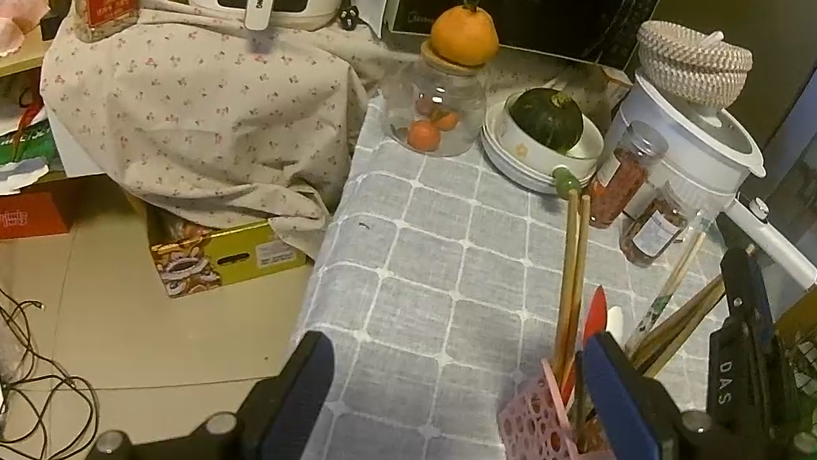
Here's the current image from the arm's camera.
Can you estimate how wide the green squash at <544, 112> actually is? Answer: roughly 9.7 centimetres
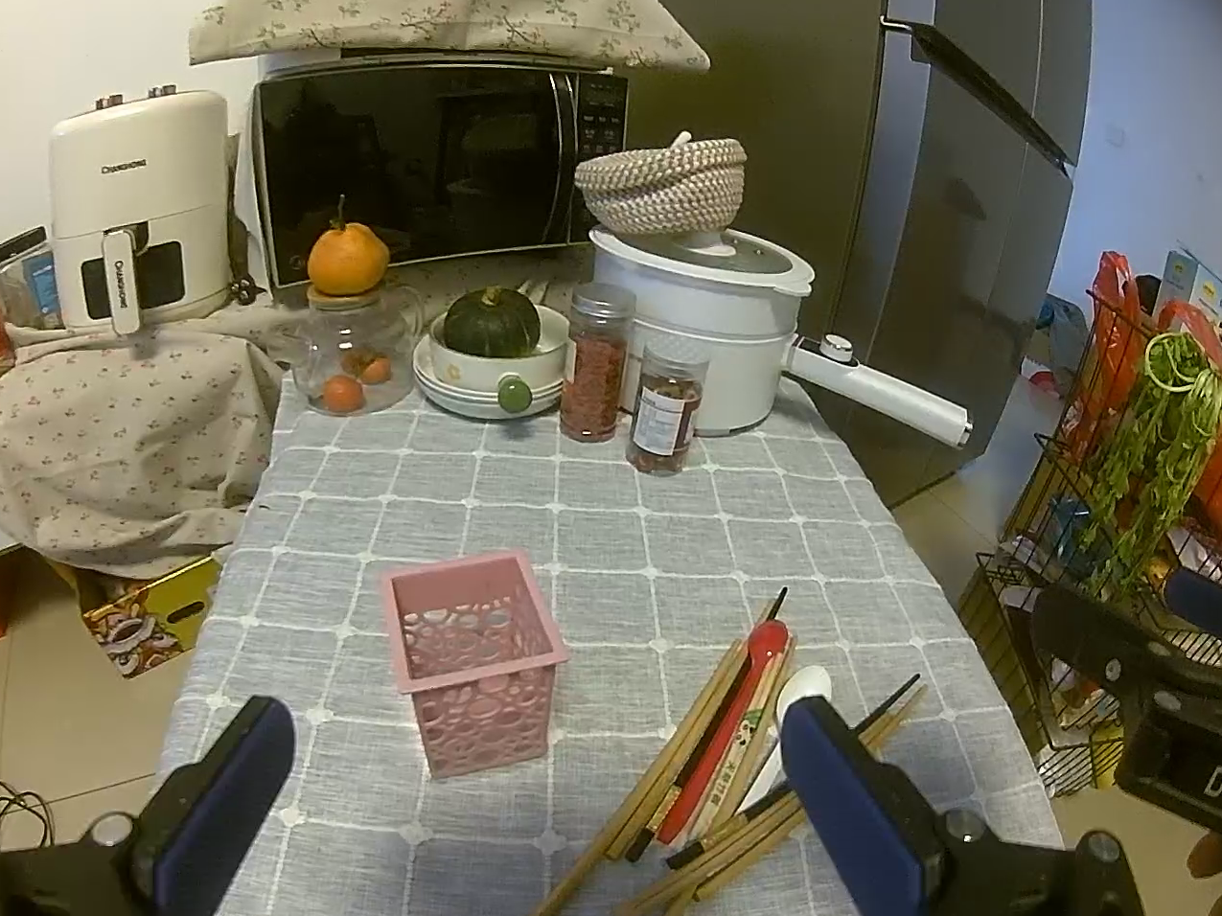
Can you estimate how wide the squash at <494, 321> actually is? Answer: roughly 9.6 centimetres
